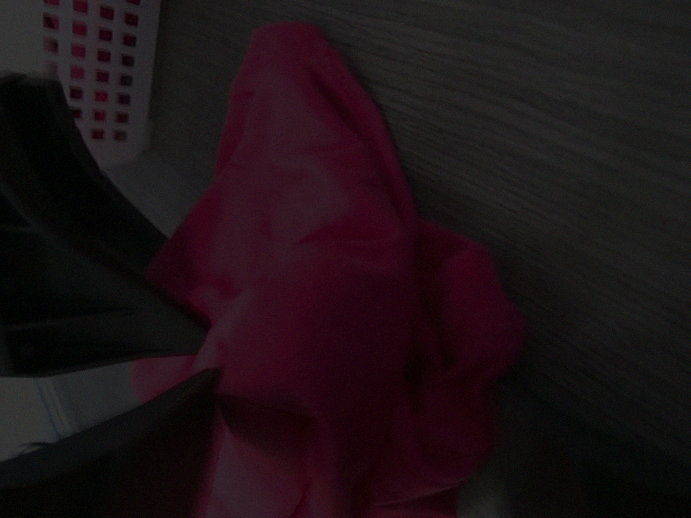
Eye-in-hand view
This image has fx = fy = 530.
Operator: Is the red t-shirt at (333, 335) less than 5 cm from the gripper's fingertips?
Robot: Yes.
